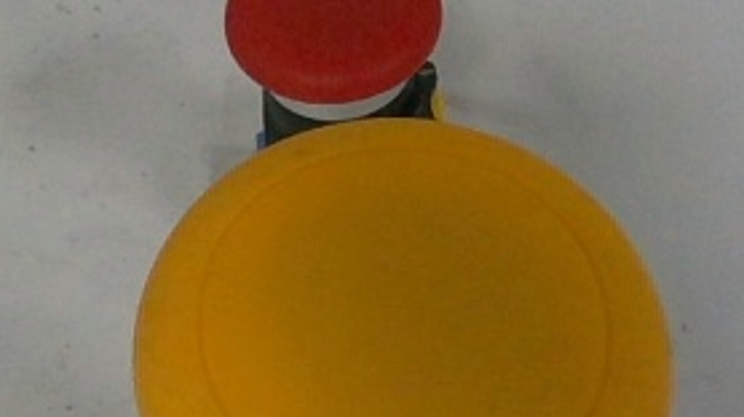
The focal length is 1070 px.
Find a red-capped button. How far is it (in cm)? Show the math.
Pixel: (335, 17)
Endpoints: (232, 48), (443, 10)
Size in the image = √((443 − 232)² + (48 − 10)²) = 214 px
Real size ≈ 3.7 cm
Distance from the camera = focal length × real size ÷ size in the image = 1070 × 3.7 ÷ 214 = 18.5 cm
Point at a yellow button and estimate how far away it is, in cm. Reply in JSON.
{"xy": [408, 367], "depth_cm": 7.1}
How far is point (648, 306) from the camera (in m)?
0.075
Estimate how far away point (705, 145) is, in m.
0.249
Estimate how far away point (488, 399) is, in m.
0.070
